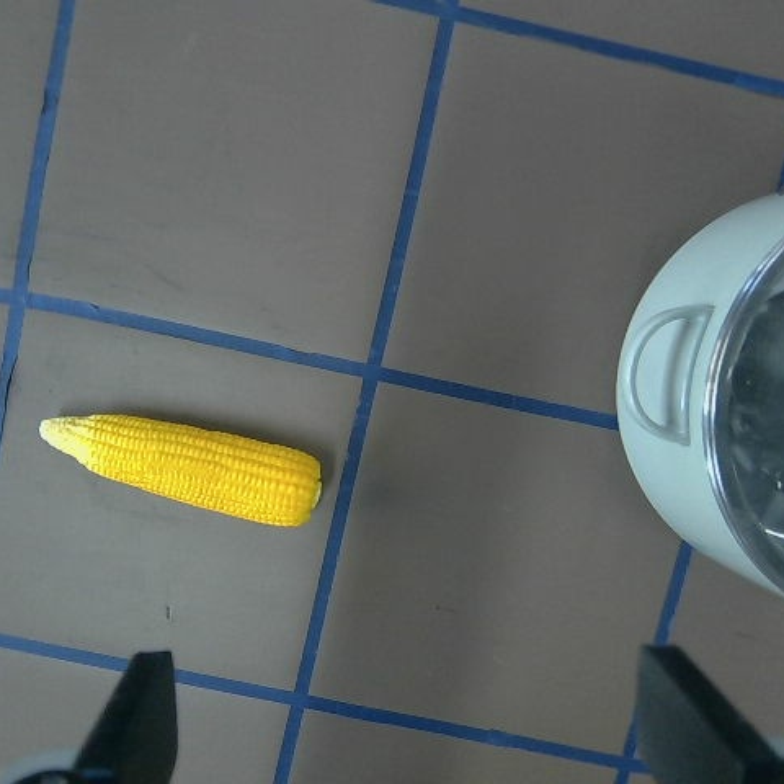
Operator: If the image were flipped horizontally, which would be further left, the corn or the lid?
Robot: the lid
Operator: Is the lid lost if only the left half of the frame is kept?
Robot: yes
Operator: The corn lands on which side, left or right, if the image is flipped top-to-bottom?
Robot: left
